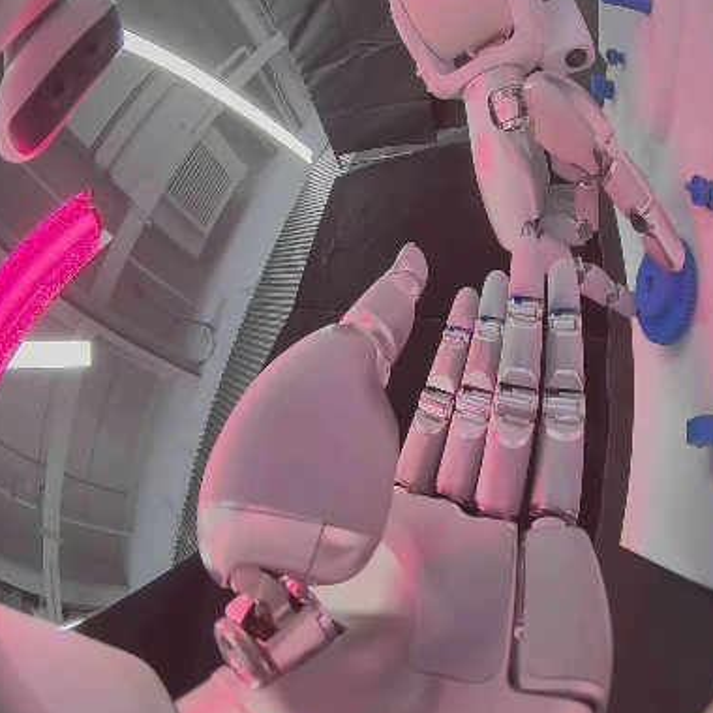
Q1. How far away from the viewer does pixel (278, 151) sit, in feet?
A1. 6.8

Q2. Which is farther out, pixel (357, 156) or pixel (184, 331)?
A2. pixel (184, 331)

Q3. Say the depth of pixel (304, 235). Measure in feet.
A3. 5.0

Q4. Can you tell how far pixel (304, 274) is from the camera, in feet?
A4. 4.5

